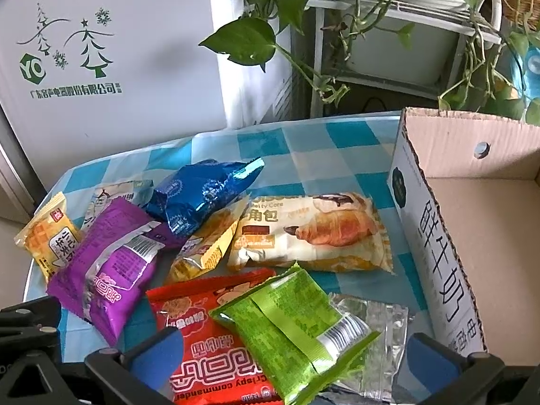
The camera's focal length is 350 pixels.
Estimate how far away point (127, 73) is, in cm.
37.9
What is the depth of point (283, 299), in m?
0.215
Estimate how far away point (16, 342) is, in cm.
7.9
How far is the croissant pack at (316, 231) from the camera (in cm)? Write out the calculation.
Actual size ≈ 11.3 cm
Opposite edges: (236, 233), (386, 231)
Size in pixels = √((386 - 236)² + (233 - 231)²) = 150 px
Distance from the camera = focal length · actual size / size in pixels = 350 · 11.3 / 150 = 26.4 cm
